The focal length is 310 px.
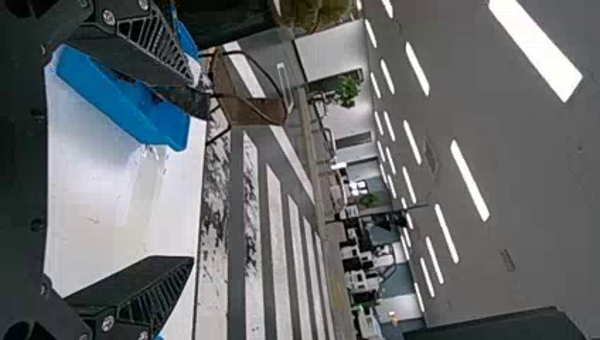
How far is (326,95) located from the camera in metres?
9.130

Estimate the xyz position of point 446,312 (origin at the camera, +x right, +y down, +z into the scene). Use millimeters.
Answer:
(3731, 3789, 8035)

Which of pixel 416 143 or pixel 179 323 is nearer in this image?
pixel 179 323

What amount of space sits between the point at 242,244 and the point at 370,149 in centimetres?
753.0

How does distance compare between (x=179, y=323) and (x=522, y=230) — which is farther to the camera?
(x=522, y=230)

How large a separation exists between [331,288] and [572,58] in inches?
237.42

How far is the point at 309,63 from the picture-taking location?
8.977 meters

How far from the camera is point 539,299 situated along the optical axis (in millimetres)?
3260

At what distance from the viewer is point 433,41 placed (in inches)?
185.44

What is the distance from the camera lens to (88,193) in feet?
1.444

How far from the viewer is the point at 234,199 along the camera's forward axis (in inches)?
111.26

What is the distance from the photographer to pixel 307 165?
7.747 meters

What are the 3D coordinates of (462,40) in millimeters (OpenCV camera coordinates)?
(1958, -1598, 3799)

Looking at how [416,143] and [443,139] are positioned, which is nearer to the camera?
[443,139]

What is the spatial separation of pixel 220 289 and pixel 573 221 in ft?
9.259

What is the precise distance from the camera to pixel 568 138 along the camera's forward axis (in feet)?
7.584

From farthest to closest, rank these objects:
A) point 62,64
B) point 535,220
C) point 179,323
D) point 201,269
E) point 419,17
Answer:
point 419,17 > point 535,220 > point 201,269 > point 179,323 > point 62,64

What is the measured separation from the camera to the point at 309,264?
5280 mm

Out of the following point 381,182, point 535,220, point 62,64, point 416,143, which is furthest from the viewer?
point 381,182

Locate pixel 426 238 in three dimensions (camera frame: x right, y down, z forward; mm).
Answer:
(3338, 1922, 8396)

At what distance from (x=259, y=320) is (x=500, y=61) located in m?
3.415

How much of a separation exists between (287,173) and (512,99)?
336.5 centimetres

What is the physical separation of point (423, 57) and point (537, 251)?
3.515 metres
